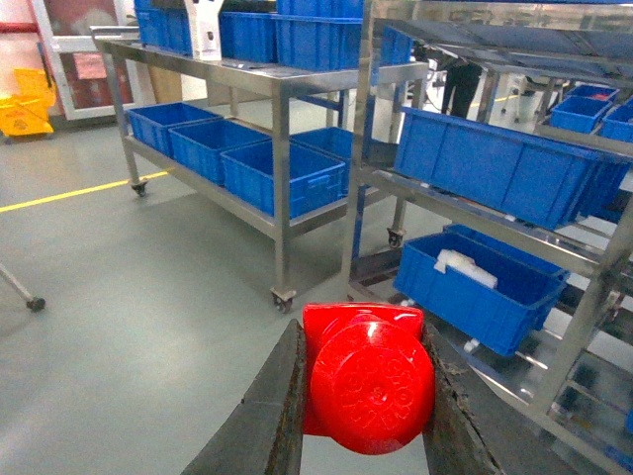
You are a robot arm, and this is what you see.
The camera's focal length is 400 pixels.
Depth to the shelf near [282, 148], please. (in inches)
49.1 inches

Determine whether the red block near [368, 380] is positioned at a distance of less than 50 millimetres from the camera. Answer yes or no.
no

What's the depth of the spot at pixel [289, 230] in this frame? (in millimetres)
1425 millimetres

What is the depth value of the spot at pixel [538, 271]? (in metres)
1.280 metres

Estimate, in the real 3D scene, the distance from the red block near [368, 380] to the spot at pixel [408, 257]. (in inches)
48.2 inches

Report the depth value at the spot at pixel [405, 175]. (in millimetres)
1091 millimetres

